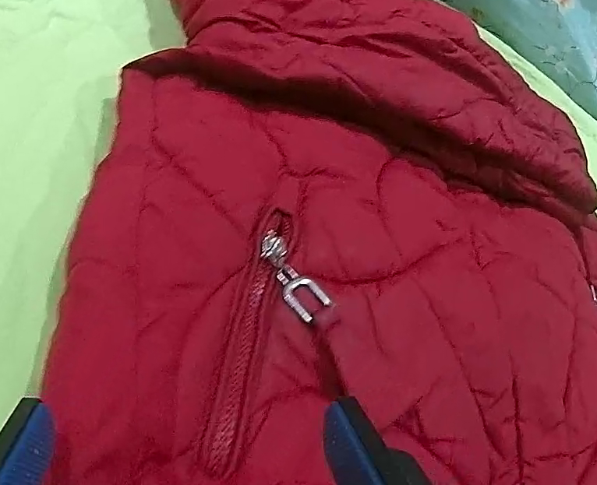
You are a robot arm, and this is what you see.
Q1. Is the dark red quilted jacket at (369,277) nearer to the camera than the point at (111,448), or the other way round?
A1. The point at (111,448)

Q2. Depth difference? the point at (443,66) vs. the point at (149,281).
A2. 167 mm

Q3. I'm wondering how far the dark red quilted jacket at (369,277) is from the point at (149,281).
A3. 107 mm

Q4. Now find how far the point at (143,26) is from the point at (287,448).
A4. 299 mm

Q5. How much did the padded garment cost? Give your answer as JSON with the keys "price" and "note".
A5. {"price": null, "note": "I can't tell the price from the photo, as no price tag is visible."}

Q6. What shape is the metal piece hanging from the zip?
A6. Like a letter U

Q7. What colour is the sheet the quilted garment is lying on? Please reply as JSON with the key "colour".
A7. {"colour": "light green"}

